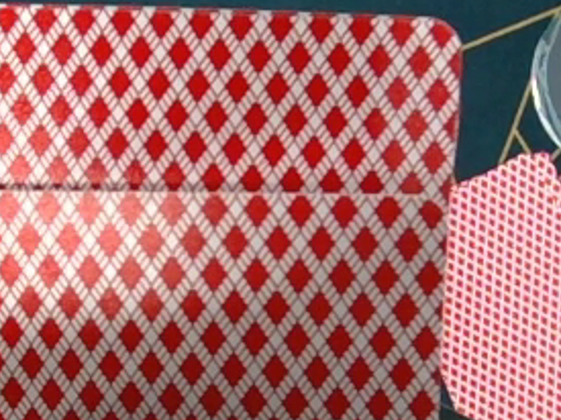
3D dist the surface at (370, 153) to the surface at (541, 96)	24.0 cm.
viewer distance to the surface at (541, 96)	31.5 cm.
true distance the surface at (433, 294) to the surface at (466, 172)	22.7 cm.
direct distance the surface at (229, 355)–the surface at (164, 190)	1.7 cm.
